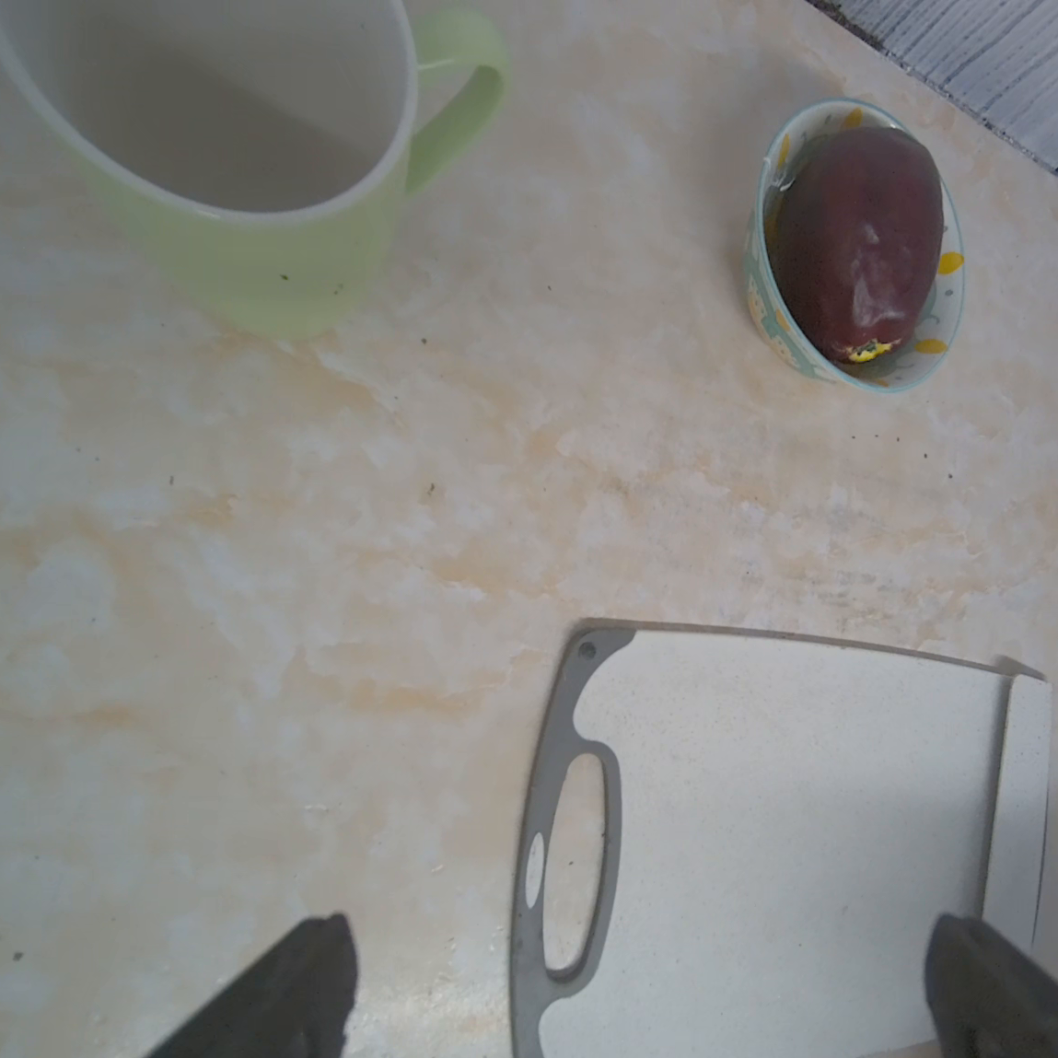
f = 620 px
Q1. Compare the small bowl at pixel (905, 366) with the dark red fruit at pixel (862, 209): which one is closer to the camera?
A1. dark red fruit

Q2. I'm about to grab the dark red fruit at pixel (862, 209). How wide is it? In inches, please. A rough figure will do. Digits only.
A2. 3

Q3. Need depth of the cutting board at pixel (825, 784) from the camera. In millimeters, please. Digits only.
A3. 330

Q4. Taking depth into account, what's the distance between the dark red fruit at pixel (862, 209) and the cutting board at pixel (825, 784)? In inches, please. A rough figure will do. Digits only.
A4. 10

